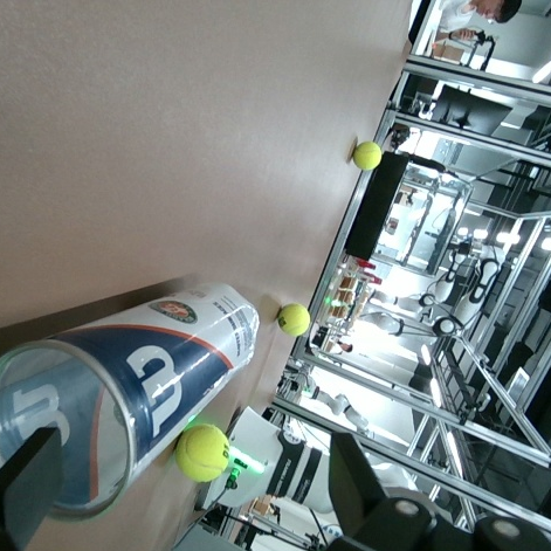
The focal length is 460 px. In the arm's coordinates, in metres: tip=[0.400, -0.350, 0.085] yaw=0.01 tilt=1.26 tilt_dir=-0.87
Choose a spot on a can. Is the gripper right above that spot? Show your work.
Can: pixel (121, 380)
Where the gripper would land: (13, 363)
Error right in the picture ≈ 0.015 m
Error up in the picture ≈ -0.005 m
Picture right, in the arm's axes = (cos(yaw), sin(yaw)) = (cos(0.01), sin(0.01)) = (1.000, 0.010)
Picture up, in the arm's axes = (-sin(yaw), cos(yaw)) = (-0.010, 1.000)
Move = error right * picture right + error up * picture up = 0.015 * (1.000, 0.010) + (-0.005) * (-0.010, 1.000) = (0.015, -0.005) m
New position = tip + move = (0.400, -0.350) + (0.015, -0.005) = (0.415, -0.355) m
Distance to move = sqrt(0.015^2 + (-0.005)^2) = 0.016 m
Lined up (within 0.02 m)? 0.016 < 0.02, so yes
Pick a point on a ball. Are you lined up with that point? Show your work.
Ball: pixel (201, 453)
Where the gripper would land: (13, 363)
Error right in the picture ≈ 0.096 m
Error up in the picture ≈ -0.371 m
Picture right, in the arm's axes = (cos(yaw), sin(yaw)) = (cos(0.01), sin(0.01)) = (1.000, 0.010)
Picture up, in the arm's axes = (-sin(yaw), cos(yaw)) = (-0.010, 1.000)
Move = error right * picture right + error up * picture up = 0.096 * (1.000, 0.010) + (-0.371) * (-0.010, 1.000) = (0.100, -0.370) m
New position = tip + move = (0.400, -0.350) + (0.100, -0.370) = (0.500, -0.720) m
Distance to move = sqrt(0.100^2 + (-0.370)^2) = 0.383 m
Lined up (within 0.02 m)? 0.383 >= 0.02, so no
